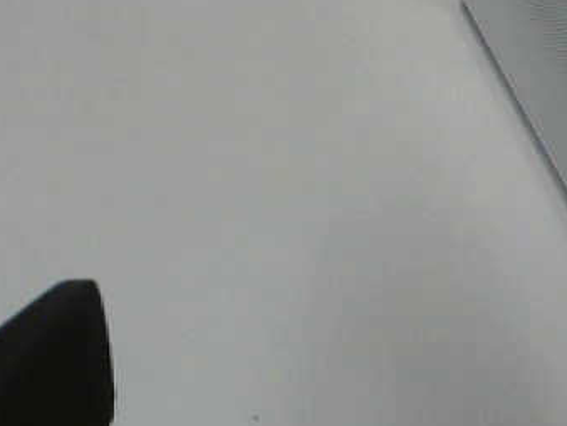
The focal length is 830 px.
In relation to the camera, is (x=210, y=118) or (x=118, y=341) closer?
(x=118, y=341)

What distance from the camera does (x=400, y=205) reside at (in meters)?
0.44

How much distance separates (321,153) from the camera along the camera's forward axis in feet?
1.52

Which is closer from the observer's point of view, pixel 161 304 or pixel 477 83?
pixel 161 304

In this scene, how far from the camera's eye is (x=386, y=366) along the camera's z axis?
388 mm

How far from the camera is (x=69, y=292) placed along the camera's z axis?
11.6cm

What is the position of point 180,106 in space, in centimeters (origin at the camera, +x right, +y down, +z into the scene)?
(-6.0, -6.2, 48.5)

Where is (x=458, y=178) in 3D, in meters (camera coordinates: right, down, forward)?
(0.096, -0.019, 0.450)

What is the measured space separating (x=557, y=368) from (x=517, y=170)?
0.12 metres

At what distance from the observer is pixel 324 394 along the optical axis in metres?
0.38

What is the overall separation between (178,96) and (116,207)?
0.08 m

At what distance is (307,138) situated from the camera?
0.47 m

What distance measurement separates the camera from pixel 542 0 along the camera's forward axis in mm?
423

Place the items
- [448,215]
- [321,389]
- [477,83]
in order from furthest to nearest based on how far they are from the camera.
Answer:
[477,83], [448,215], [321,389]

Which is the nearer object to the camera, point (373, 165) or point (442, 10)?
point (373, 165)

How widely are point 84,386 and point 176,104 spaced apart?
38.2 centimetres

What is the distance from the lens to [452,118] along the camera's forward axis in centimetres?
47.4

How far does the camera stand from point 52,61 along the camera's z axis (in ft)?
1.67

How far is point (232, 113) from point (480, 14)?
0.558ft

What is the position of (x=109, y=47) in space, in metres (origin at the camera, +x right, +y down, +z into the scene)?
(-0.106, -0.102, 0.515)

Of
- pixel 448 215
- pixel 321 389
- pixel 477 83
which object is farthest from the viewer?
pixel 477 83

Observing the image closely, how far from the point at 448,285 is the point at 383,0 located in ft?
0.71

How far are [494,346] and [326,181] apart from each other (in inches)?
4.93
